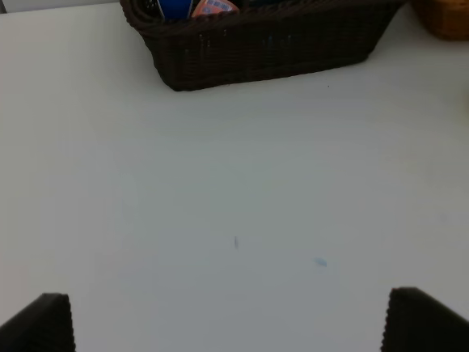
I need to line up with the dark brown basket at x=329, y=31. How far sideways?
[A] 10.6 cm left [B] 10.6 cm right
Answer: [B] 10.6 cm right
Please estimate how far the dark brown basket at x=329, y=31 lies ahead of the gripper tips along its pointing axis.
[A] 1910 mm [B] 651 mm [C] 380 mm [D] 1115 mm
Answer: [C] 380 mm
